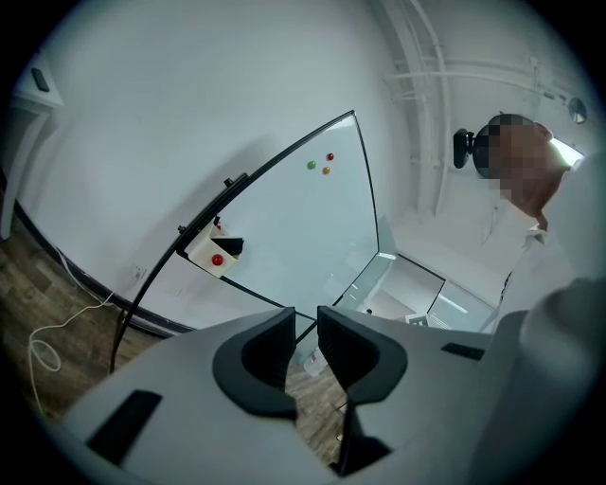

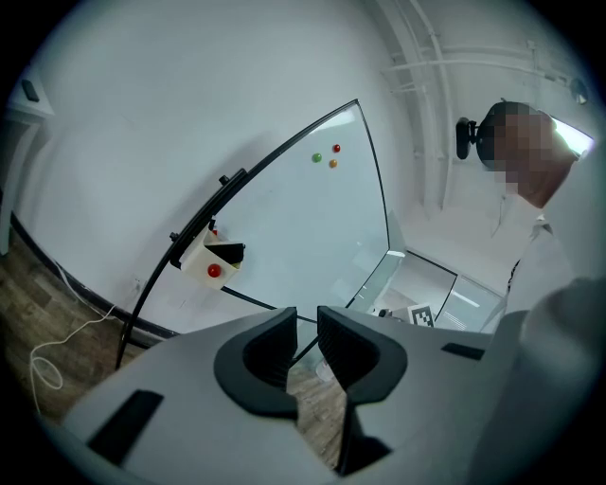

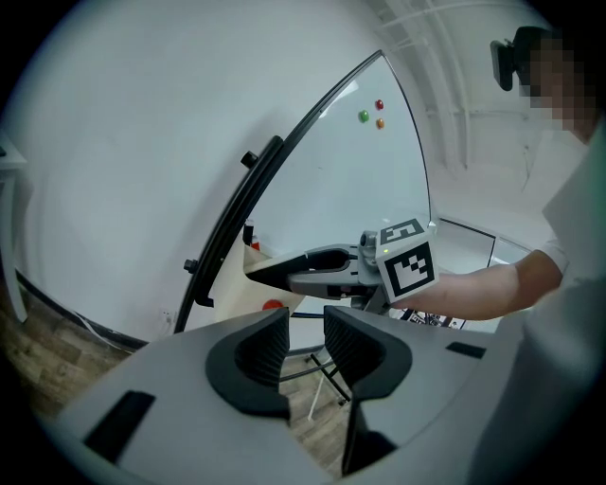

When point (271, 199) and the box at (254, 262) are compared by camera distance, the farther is point (271, 199).
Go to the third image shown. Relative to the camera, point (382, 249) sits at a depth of 13.9 centimeters.
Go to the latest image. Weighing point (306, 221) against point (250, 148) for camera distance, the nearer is point (250, 148).
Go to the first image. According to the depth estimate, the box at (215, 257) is 33.9 centimeters from the camera.
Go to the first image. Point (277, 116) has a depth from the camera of 64.9 centimeters.
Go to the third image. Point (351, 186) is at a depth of 33.1 centimeters.
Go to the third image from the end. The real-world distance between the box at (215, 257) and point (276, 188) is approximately 29.7 centimeters.
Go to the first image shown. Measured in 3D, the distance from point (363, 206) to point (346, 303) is 129.6 centimeters.
